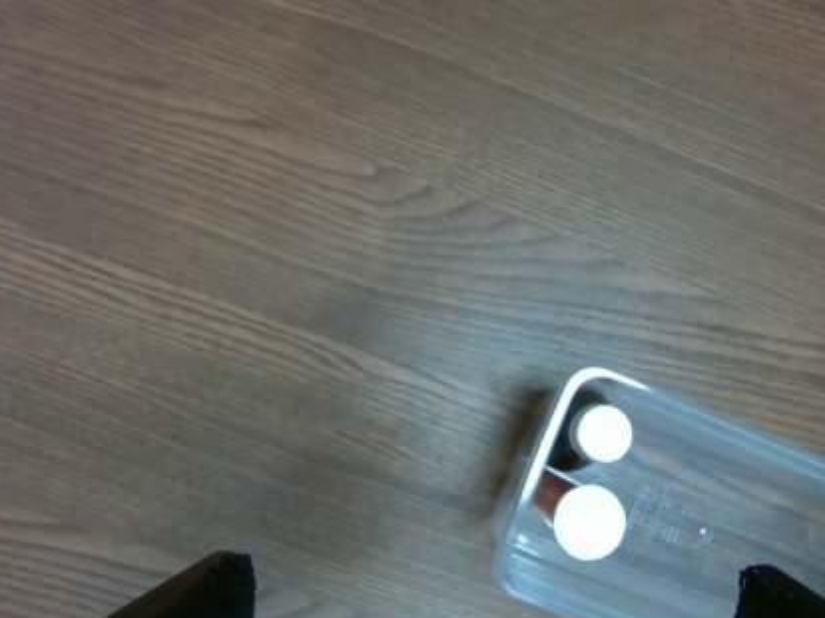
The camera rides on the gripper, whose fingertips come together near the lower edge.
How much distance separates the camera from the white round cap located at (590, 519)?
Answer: 0.302 meters
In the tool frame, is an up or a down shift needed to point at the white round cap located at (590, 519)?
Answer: down
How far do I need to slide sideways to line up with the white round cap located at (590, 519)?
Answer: 0.045 meters right
